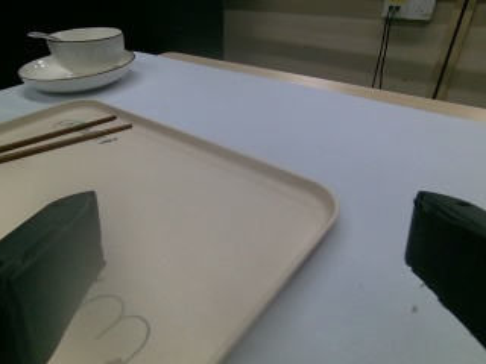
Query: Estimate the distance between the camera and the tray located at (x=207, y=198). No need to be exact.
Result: 10 inches
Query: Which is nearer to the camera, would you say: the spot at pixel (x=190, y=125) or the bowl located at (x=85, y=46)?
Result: the spot at pixel (x=190, y=125)
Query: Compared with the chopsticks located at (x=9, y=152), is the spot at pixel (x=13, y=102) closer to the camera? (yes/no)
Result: no
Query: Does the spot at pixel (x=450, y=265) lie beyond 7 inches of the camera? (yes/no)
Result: no
